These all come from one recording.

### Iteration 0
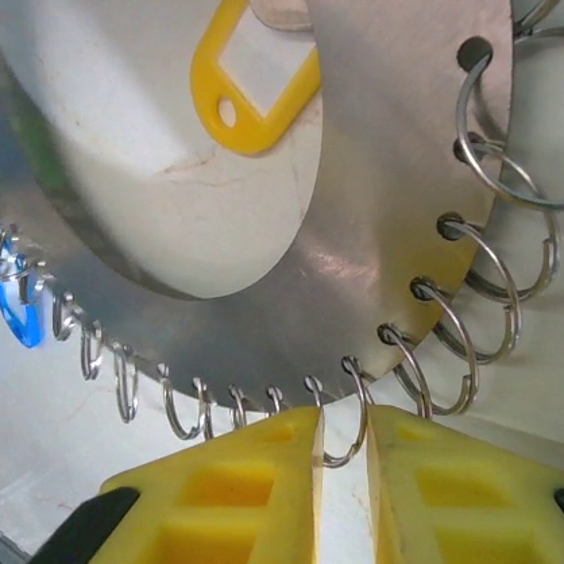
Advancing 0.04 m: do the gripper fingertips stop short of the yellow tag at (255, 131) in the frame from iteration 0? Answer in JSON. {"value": false}

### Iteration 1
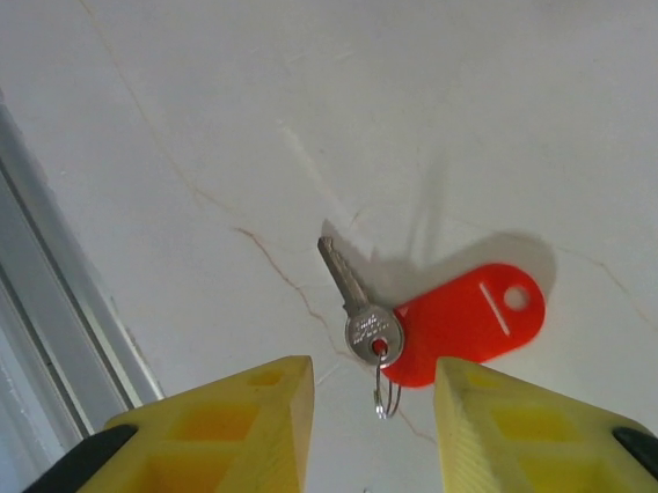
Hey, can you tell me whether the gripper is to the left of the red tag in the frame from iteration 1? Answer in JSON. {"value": true}
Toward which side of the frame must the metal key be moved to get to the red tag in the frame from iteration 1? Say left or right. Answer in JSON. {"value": "right"}
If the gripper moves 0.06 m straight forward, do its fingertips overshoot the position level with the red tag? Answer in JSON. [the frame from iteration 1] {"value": true}
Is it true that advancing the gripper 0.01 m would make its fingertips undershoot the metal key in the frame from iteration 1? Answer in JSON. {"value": true}
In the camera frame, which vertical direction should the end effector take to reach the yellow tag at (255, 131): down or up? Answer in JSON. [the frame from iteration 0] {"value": "up"}
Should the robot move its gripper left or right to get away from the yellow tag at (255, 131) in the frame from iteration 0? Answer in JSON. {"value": "right"}
